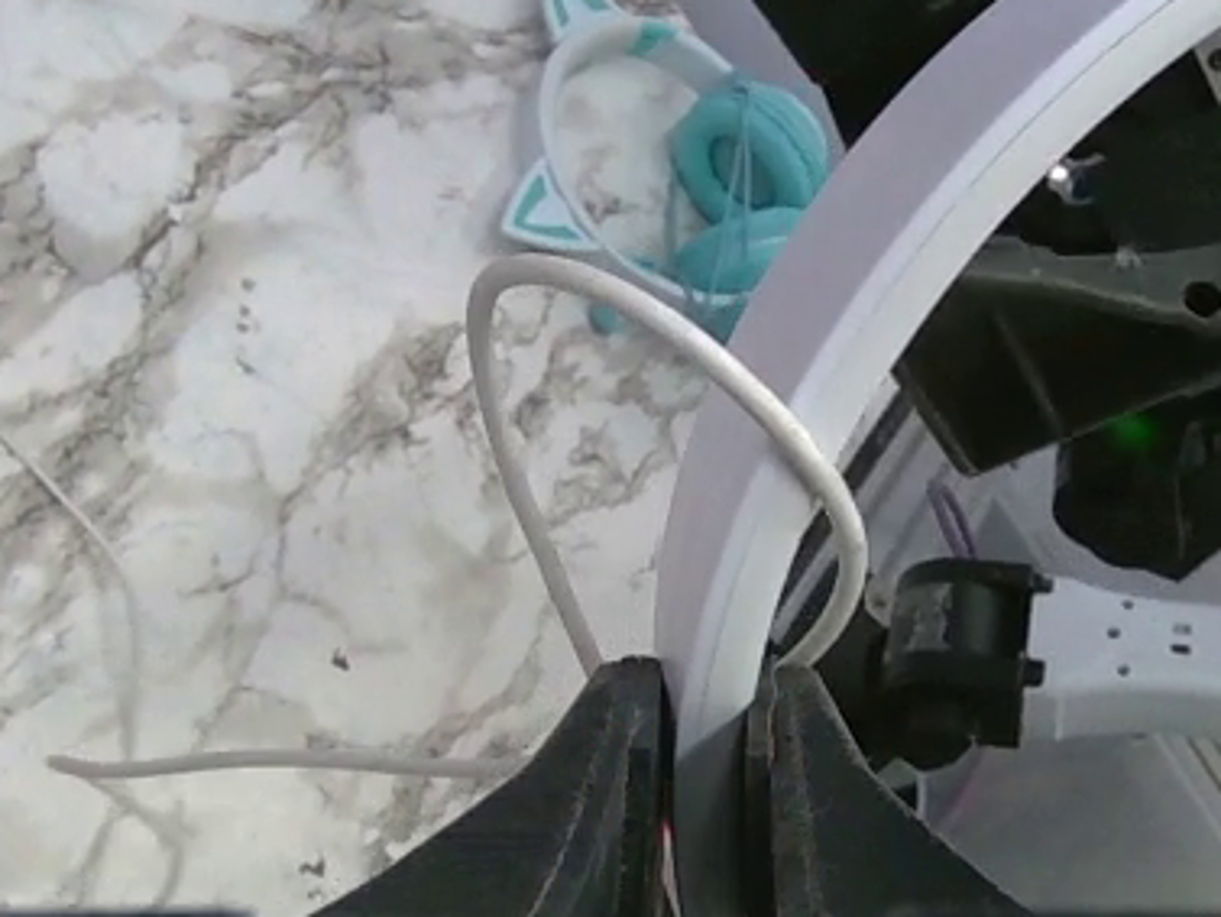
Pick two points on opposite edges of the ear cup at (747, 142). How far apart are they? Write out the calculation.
True span ≈ 6.9 cm
Opposite edges: (737, 81), (759, 206)
Span in the image = √((759 - 737)² + (206 - 81)²) = 127 px
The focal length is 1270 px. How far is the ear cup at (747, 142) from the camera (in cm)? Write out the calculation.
Depth = focal length × true span / span in the image = 1270 × 6.9 / 127 = 69.0 cm
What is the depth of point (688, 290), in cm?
65.2
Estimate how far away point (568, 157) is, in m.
0.67
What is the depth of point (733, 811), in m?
0.13
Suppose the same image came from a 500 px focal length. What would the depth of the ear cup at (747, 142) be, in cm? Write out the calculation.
Depth = focal length × true span / span in the image = 500 × 6.9 / 127 = 27.2 cm
